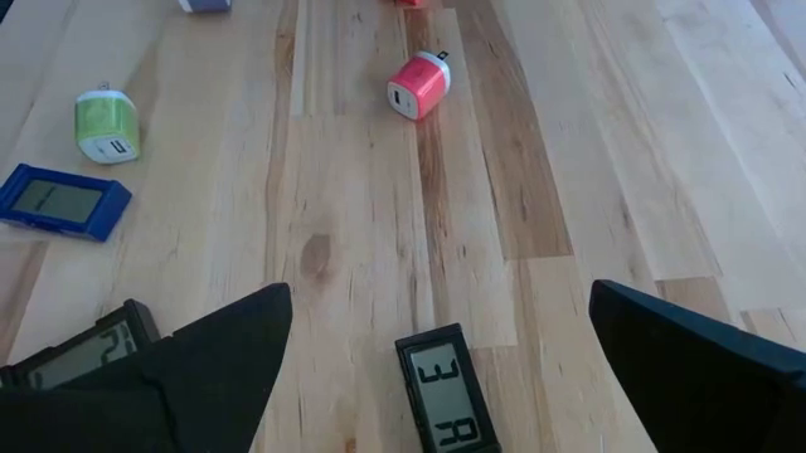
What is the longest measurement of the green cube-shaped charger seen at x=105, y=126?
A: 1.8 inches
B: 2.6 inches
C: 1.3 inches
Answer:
A
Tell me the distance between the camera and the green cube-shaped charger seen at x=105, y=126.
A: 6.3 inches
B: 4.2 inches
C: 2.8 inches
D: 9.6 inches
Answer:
D
